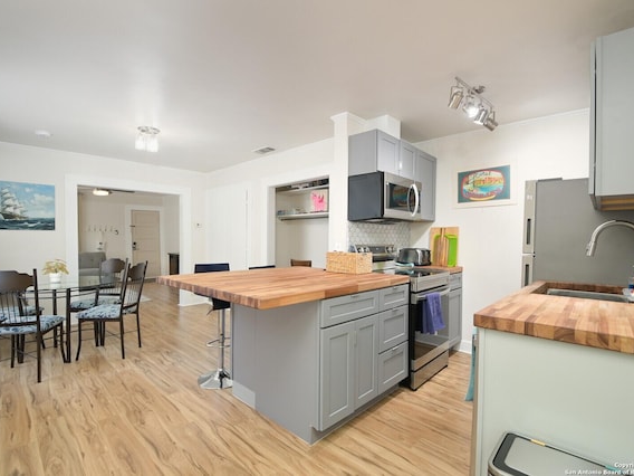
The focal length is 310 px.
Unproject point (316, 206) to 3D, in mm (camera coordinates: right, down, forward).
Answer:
(-19, -479, 4734)

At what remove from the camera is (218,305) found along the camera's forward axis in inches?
118

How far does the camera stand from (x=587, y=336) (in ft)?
3.34

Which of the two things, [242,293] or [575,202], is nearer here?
[242,293]

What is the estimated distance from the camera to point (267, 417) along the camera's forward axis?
2.15 m

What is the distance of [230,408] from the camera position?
7.45 feet

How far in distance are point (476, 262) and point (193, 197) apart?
4729 mm

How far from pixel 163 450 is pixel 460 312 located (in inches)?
120

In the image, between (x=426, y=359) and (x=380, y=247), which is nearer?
(x=426, y=359)

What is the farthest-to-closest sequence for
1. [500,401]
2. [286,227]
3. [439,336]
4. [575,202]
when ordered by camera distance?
[286,227] > [439,336] > [575,202] > [500,401]

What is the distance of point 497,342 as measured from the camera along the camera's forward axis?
46.8 inches

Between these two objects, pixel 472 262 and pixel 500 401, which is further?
pixel 472 262

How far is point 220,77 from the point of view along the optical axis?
2.41 metres

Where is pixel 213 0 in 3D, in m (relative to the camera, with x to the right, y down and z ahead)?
(-0.54, -1.23, 1.61)

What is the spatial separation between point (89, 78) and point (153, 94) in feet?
1.49

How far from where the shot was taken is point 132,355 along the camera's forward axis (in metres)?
3.20

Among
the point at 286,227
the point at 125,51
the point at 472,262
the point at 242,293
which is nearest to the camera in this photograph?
the point at 242,293

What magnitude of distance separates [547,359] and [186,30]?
2.39 metres

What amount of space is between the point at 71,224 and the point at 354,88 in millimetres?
4273

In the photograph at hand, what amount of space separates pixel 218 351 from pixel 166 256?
253 inches

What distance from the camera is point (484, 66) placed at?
227 cm

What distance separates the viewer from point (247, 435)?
197 centimetres

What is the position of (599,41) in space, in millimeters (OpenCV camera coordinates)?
(1365, -948, 1577)
